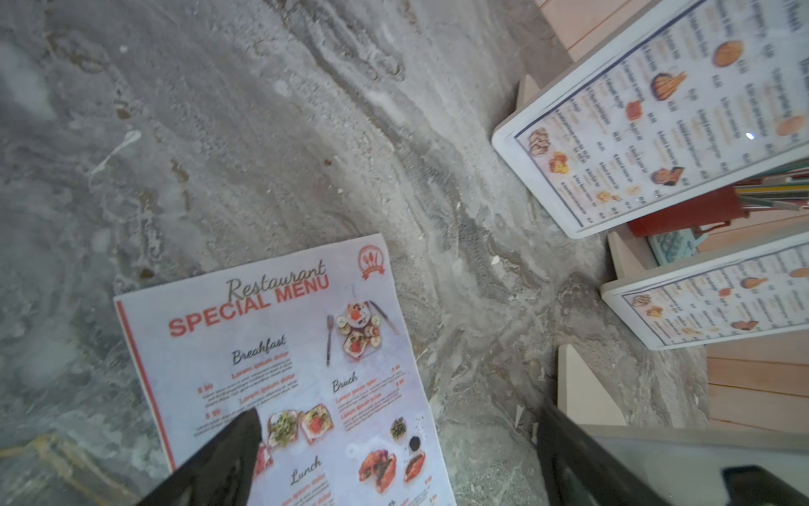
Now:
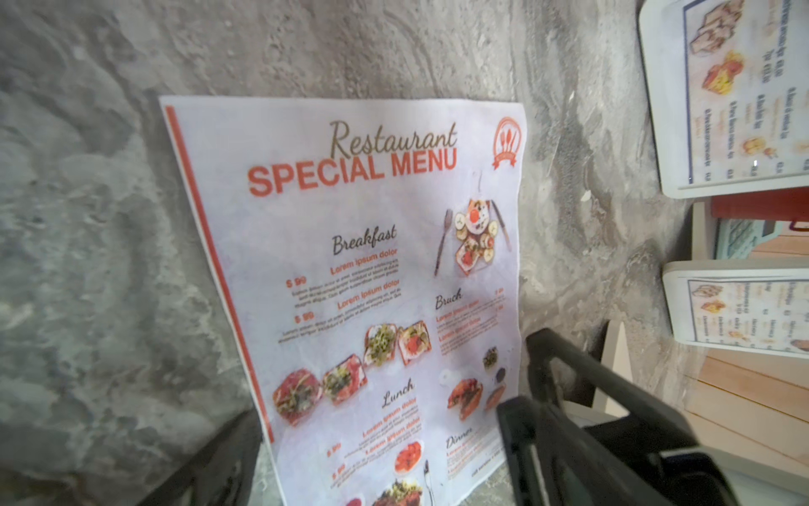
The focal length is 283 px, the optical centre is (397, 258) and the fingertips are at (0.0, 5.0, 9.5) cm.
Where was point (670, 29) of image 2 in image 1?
[513, 147]
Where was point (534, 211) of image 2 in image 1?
[454, 283]
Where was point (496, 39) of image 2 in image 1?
[393, 197]
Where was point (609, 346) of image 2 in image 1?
[562, 370]
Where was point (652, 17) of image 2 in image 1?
[500, 144]
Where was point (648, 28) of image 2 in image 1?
[501, 149]
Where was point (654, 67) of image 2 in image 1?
[516, 167]
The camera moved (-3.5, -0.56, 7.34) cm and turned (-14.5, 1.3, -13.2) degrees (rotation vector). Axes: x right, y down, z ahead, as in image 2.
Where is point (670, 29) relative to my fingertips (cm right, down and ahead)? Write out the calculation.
In image 1: (513, 147)
Lens distortion: small
Without the rotation = (513, 147) rotated by (14.5, -1.3, 13.2) degrees = (554, 90)
Disparity in x = 554 − 670 = -116 px
Pixels from centre = 554 − 397 = 157 px
Depth = (focal length × move right − pixels from centre × move ahead) ÷ disparity = (283 × (-3.5) − 157 × 7.34) ÷ (-116) = (-990.5 − 1152.38) ÷ (-116) = -2142.88 ÷ (-116) = 18.5 cm
Right of the camera ≈ 17.9 cm
Down from the camera ≈ -14.1 cm
Offset = (right, down, depth) − fingertips = (17.9, -14.1, 18.5) − (0.0, 5.0, 9.5) = (17.9, -19.1, 9.0) cm
Between the fingers? no
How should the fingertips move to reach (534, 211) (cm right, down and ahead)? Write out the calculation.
In image 1: (454, 283)
Lens distortion: small
Without the rotation = (454, 283) rotated by (14.5, -1.3, 13.2) degrees = (449, 223)
Disparity in x = 449 − 534 = -85 px
Pixels from centre = 449 − 397 = 52 px
Depth = (focal length × move right − pixels from centre × move ahead) ÷ disparity = (283 × (-3.5) − 52 × 7.34) ÷ (-85) = (-990.5 − 381.68) ÷ (-85) = -1372.18 ÷ (-85) = 16.1 cm
Right of the camera ≈ 7.8 cm
Down from the camera ≈ -2.5 cm
Offset = (right, down, depth) − fingertips = (7.8, -2.5, 16.1) − (0.0, 5.0, 9.5) = (7.8, -7.5, 6.6) cm
Between the fingers? no
